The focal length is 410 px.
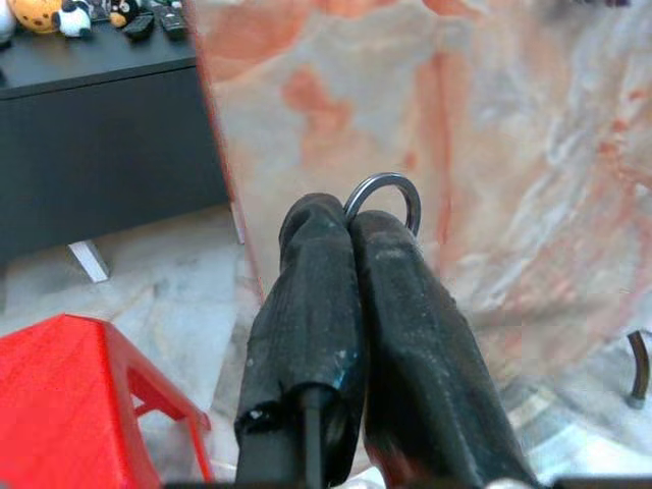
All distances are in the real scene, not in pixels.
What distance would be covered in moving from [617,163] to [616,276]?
206mm

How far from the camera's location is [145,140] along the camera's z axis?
83.8 cm

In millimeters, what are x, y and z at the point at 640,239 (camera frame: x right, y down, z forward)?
(379, -1, 495)

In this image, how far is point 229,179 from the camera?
23.6 cm

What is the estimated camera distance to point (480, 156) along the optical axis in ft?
0.999

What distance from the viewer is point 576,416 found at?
0.861 metres

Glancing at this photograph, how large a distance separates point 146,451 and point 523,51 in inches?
20.07

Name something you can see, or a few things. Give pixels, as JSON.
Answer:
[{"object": "metal key ring", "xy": [386, 194]}]

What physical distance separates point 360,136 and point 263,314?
0.204 meters

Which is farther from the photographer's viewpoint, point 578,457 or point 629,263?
point 578,457

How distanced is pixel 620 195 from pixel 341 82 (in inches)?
13.97

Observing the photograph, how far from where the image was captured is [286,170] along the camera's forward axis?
24.3 centimetres

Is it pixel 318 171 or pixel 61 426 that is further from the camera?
pixel 61 426

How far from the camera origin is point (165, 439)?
2.631 ft

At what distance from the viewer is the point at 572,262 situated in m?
0.453

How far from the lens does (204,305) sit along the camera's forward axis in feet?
3.719

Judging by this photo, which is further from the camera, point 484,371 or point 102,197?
point 102,197

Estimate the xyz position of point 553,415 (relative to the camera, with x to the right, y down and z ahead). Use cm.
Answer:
(48.0, 37.0, 86.6)
